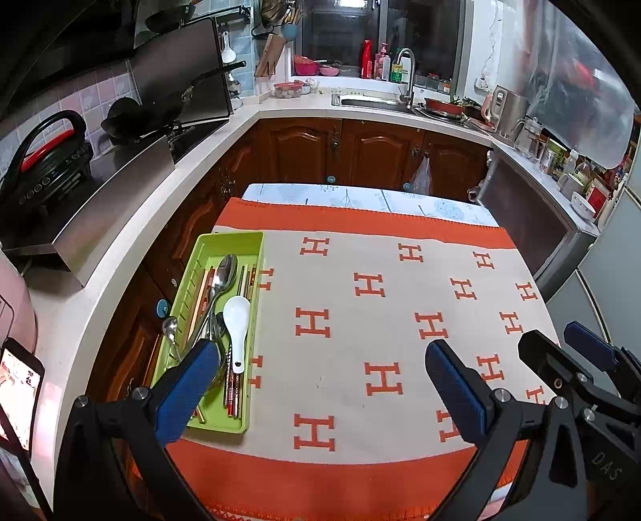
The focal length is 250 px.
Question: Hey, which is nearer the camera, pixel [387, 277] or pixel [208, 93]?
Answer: Pretty sure it's pixel [387, 277].

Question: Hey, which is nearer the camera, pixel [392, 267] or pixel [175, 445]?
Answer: Pretty sure it's pixel [175, 445].

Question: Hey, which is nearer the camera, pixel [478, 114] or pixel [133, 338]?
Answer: Pretty sure it's pixel [133, 338].

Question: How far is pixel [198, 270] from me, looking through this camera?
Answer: It's 37.0cm away.

